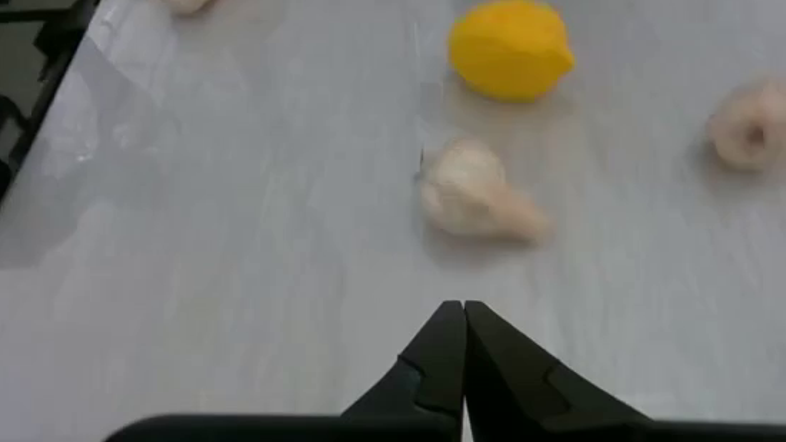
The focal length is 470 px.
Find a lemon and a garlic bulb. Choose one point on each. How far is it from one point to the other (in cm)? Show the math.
Lemon: pixel (510, 55), depth ≈ 23.8 cm
Garlic bulb: pixel (760, 115), depth ≈ 21.0 cm
Gap across the image ≈ 11.5 cm
Depth gap = 23.8 - 21.0 = 2.8 cm
Straight-line distance = √(gap across the image² + depth gap²) = √(11.5² + 2.8²) = 11.8 cm
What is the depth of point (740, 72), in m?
0.273
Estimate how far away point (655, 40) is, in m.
0.290
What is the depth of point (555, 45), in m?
0.238
